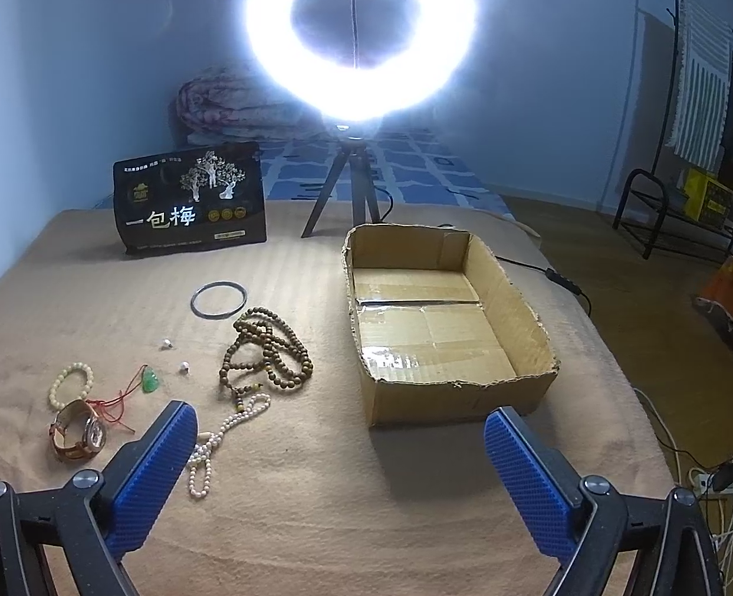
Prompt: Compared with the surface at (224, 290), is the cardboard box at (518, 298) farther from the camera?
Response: nope

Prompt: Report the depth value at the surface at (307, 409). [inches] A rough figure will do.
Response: 12in

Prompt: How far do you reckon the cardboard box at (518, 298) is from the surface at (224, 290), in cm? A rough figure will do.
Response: 35cm

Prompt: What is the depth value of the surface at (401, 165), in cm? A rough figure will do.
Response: 98cm

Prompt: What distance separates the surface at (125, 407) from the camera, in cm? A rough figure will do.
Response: 28cm

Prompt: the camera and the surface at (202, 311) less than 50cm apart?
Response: yep

